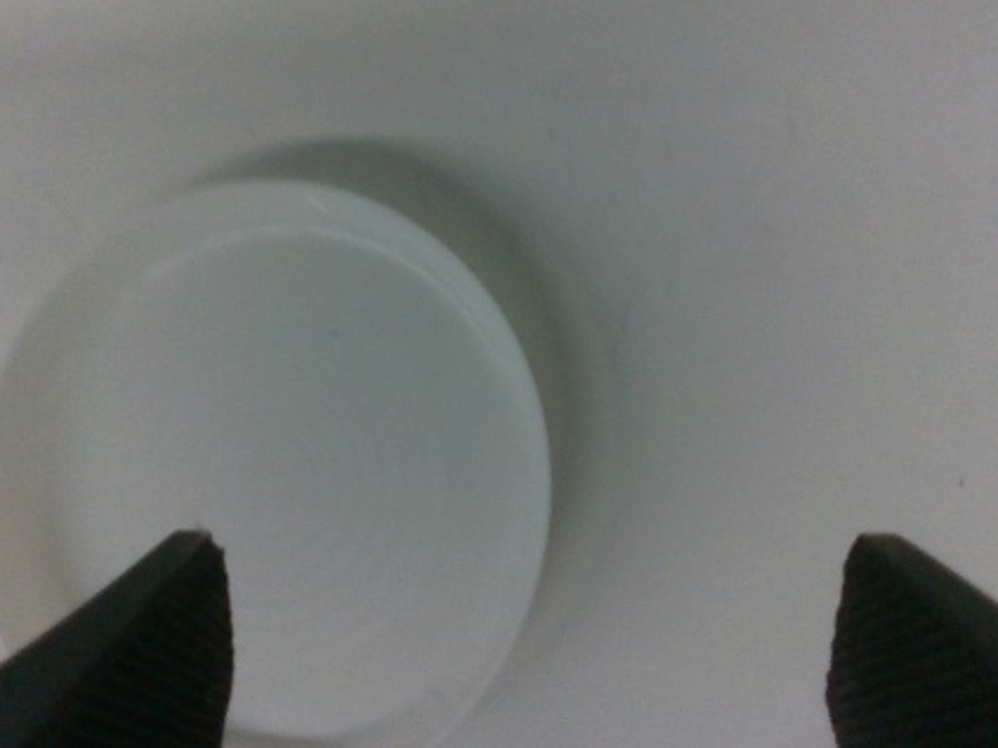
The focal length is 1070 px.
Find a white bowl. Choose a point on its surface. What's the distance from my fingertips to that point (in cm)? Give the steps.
Where the fingertips would meet: at (534, 605), depth ~ 11.9 cm
White bowl: at (274, 454), depth ~ 32.6 cm
Forward = object depth - fingertip depth = 32.6 - 11.9 = 20.7 cm
Right of the fingertips ~ -6.8 cm
Down from the fingertips ~ 0.9 cm
Total distance = sqrt(forward**2 + right**2 + down**2) = sqrt(20.7**2 + (-6.8)**2 + 0.9**2) = 21.8 cm
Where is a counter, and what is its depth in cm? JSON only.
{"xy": [852, 206], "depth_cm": 29.3}
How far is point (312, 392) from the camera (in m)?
0.323
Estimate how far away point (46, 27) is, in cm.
36.0
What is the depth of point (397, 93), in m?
0.333
